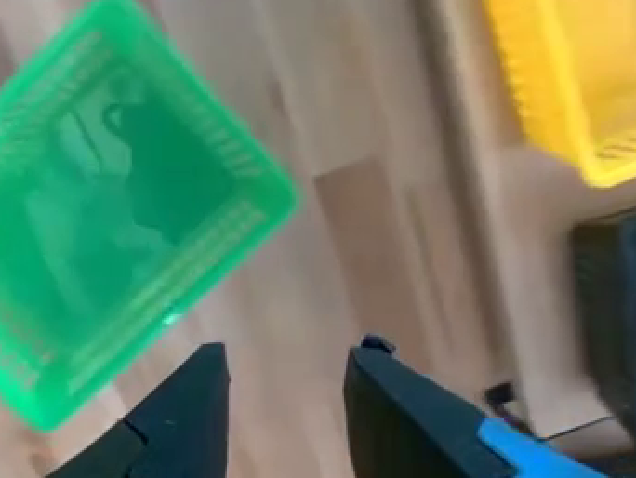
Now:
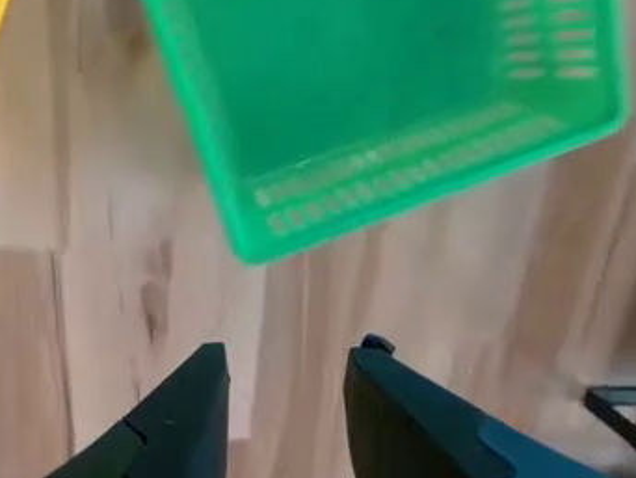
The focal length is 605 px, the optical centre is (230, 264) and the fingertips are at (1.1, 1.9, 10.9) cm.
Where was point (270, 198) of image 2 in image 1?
[84, 353]
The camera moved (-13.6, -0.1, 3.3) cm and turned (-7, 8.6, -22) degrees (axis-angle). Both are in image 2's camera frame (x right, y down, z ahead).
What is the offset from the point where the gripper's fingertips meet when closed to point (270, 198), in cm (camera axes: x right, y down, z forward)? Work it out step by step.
Match in image 1: (84, 353)
Lens distortion: small
With the camera's turn undone = (84, 353) rotated by (7, -8.6, 22) degrees = (-23, 201)
Shift in x = -23 - 270 = -293 px
Pixels from centre = -23 - 230 = -253 px
Depth = (focal length * move right - pixels from centre * move ahead) / shift = (605 * (-13.6) - (-253) * 3.3) / (-293) = (-8228 - (-834.9)) / (-293) = -7393.1 / (-293) = 25.2 cm
Right of the camera = (x - centre x) * depth / focal length = (270 - 230) * 25.2 / 605 = 1.7 cm
Down from the camera = (y - centre y) * depth / focal length = (198 - 264) * 25.2 / 605 = -2.7 cm
From the fingertips = (right, down, depth) - fingertips = (1.7, -2.7, 25.2) - (1.1, 1.9, 10.9) = (0.6, -4.6, 14.3) cm
Between the fingers? no
